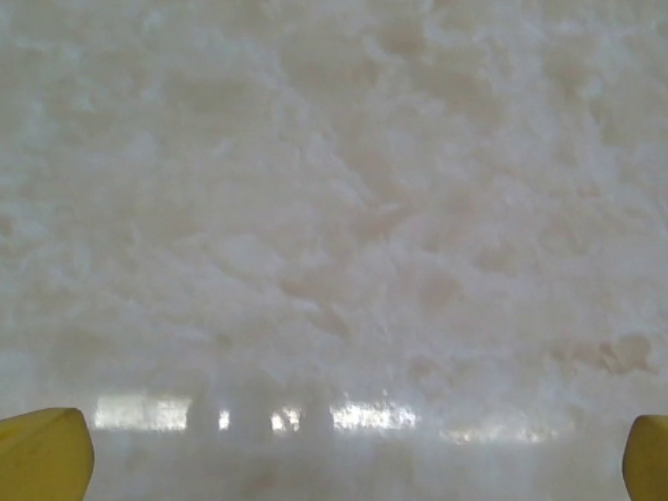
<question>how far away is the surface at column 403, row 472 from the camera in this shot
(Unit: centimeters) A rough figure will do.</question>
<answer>32 centimeters.</answer>
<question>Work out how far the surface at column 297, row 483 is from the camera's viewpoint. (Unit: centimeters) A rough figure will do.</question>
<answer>31 centimeters.</answer>
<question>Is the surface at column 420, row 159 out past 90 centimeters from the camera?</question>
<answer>No.</answer>
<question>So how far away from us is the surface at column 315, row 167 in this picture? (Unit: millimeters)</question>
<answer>361 millimeters.</answer>
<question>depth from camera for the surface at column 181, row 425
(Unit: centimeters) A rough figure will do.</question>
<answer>31 centimeters.</answer>
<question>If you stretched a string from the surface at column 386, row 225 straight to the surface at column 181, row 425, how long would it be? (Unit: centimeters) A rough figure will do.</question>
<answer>17 centimeters.</answer>
